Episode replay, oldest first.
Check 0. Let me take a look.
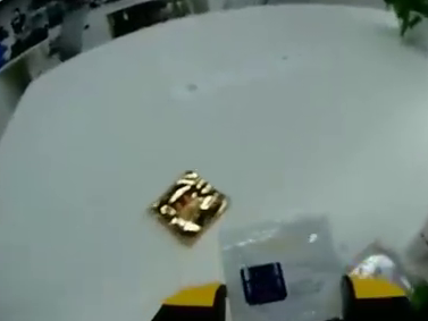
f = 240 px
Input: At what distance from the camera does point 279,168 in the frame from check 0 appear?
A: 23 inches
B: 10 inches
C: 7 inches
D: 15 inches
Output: B: 10 inches
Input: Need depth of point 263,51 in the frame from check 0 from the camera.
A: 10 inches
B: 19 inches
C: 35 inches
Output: B: 19 inches
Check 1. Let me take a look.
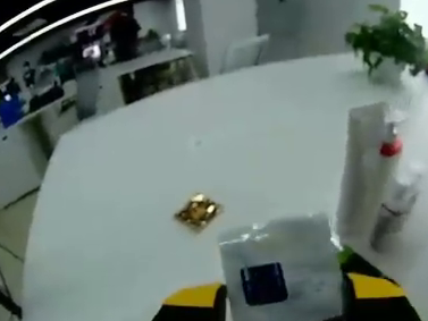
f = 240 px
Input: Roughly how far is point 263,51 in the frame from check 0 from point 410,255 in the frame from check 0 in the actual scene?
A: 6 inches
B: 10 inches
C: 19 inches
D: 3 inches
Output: C: 19 inches
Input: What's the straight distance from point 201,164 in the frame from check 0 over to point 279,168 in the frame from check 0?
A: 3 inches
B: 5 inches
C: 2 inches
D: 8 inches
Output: A: 3 inches
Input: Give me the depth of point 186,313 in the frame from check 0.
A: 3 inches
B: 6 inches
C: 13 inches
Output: A: 3 inches
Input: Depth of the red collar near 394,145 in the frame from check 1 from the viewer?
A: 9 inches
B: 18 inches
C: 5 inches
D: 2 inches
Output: A: 9 inches
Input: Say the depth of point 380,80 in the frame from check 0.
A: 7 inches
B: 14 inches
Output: B: 14 inches
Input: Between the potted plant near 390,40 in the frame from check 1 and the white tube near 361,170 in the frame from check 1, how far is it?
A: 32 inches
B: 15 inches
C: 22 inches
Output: A: 32 inches
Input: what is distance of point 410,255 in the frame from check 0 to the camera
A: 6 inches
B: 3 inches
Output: A: 6 inches
